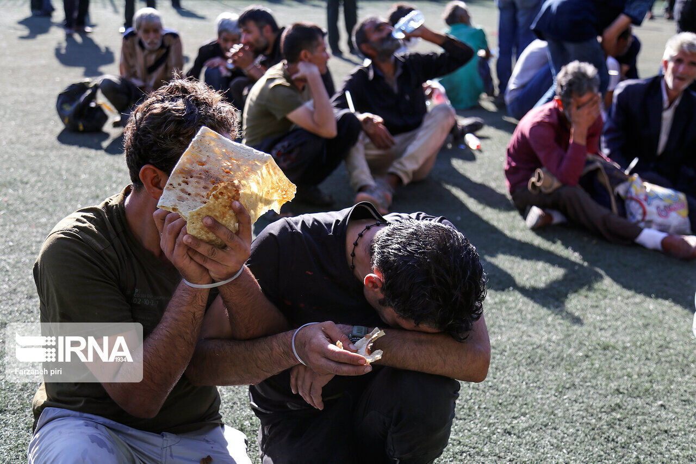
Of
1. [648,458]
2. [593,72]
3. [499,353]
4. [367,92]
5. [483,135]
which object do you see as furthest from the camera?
[483,135]

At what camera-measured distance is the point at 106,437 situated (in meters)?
1.54

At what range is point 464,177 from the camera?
198 inches

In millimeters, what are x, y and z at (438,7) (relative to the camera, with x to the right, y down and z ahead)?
(2796, -6919, 17391)

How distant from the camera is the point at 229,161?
62.6 inches

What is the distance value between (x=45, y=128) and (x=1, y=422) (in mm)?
4080

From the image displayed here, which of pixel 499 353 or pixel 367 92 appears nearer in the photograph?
pixel 499 353

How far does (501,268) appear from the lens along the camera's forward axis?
3473 mm

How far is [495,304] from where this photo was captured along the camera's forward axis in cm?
307

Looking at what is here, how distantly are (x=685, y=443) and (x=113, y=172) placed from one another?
4.13 metres

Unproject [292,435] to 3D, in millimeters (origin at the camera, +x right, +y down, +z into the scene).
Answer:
(-184, 679, 1876)

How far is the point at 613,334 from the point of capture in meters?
2.87

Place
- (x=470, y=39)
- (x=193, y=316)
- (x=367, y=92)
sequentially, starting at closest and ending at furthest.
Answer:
(x=193, y=316), (x=367, y=92), (x=470, y=39)

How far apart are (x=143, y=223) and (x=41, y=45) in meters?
8.84

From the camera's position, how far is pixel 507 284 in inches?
129

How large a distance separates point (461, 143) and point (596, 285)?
287 centimetres

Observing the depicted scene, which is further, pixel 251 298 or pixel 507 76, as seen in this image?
pixel 507 76

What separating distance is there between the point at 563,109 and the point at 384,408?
10.1ft

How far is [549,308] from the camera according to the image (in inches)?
121

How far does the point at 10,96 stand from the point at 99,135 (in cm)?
169

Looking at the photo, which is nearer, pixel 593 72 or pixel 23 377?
pixel 23 377

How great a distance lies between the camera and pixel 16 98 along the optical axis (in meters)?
6.19

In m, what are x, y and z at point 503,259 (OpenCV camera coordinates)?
(0.99, 0.18, 3.59)
